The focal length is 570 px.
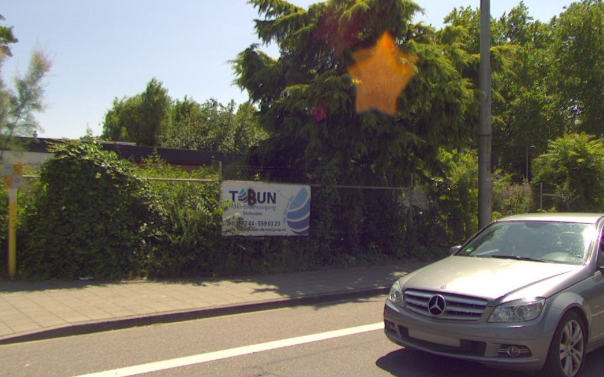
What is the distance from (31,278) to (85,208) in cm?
144

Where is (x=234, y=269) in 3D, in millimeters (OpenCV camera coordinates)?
(-1259, 1450, 10592)

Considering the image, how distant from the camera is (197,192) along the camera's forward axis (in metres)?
11.2

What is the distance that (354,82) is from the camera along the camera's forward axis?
14.0 metres

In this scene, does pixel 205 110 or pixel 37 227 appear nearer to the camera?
pixel 37 227

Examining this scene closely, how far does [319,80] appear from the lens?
1222 centimetres

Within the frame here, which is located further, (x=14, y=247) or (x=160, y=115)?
(x=160, y=115)

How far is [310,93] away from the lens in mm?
12155

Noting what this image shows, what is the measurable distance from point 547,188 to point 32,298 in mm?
18837

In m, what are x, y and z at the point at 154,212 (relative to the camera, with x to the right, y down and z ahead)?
(-2.86, 0.45, 11.06)

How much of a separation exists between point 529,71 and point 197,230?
45512mm

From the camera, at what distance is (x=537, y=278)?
16.9 feet

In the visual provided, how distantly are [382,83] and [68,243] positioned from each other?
23.1 ft

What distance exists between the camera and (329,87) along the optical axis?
39.9 feet

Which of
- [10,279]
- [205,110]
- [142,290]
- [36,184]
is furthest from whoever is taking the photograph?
[205,110]

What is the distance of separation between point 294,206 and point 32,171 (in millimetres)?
4871

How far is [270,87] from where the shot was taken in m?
14.1

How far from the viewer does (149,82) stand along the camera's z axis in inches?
1770

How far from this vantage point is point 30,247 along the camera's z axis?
9.89 m

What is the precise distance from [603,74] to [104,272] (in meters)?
46.4

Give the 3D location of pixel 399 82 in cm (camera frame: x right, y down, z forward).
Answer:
(210, -219, 1244)

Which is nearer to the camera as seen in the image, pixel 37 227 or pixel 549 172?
pixel 37 227

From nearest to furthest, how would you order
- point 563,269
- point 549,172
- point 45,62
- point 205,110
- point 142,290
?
point 563,269 → point 142,290 → point 45,62 → point 549,172 → point 205,110
